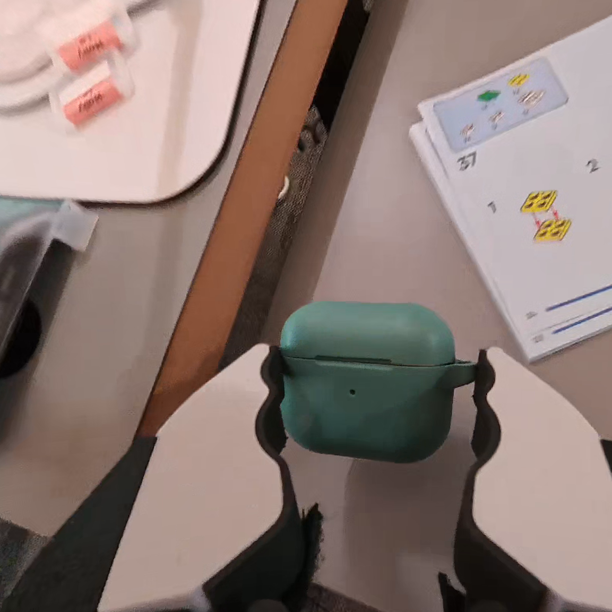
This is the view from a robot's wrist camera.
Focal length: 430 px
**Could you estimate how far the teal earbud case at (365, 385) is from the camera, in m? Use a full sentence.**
The z-distance from the camera to the teal earbud case at (365, 385) is 0.126m.

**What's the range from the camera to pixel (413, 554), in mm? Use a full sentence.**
Pixel (413, 554) has a depth from the camera of 151mm.

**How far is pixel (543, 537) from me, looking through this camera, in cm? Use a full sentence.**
Pixel (543, 537) has a depth from the camera of 5.9cm.

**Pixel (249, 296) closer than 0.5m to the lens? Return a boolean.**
True

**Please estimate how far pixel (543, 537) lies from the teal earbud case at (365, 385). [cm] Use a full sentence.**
Measured point to point, pixel (543, 537) and the teal earbud case at (365, 385) are 7.1cm apart.

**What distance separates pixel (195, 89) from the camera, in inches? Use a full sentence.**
The camera sees pixel (195, 89) at a depth of 7.8in.

